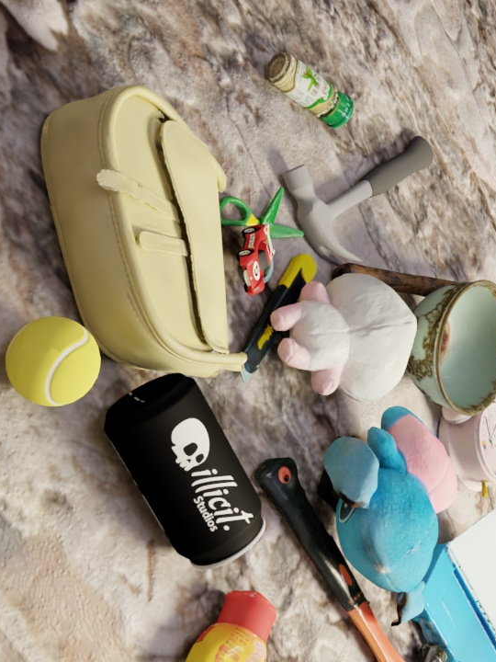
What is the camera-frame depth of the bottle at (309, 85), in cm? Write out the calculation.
Opposite edges: (270, 60), (349, 120)
True size across the line of sight ≈ 11.0 cm
Size in the image = sqrt((349 - 270)^2 + (120 - 60)^2) = 99 px
Focal length ≈ 840 px
Depth = focal length * true size / size in the image = 840 * 11.0 / 99 = 93.3 cm
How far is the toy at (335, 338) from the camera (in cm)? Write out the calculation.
Opposite edges: (271, 324), (416, 324)
True size across the line of sight ≈ 14.9 cm
Size in the image = 416 - 271 = 145 px
Depth = focal length * true size / size in the image = 840 * 14.9 / 145 = 86.3 cm
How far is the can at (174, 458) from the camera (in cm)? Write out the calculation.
Opposite edges: (138, 386), (239, 556)
True size across the line of sight ≈ 16.0 cm
Size in the image = sqrt((239 - 138)^2 + (556 - 386)^2) = 198 px
Depth = focal length * true size / size in the image = 840 * 16.0 / 198 = 67.9 cm
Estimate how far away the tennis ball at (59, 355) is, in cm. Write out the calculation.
Opposite edges: (5, 361), (101, 361)
True size across the line of sight ≈ 7.0 cm
Size in the image = 101 - 5 = 96 px
Depth = focal length * true size / size in the image = 840 * 7.0 / 96 = 61.2 cm
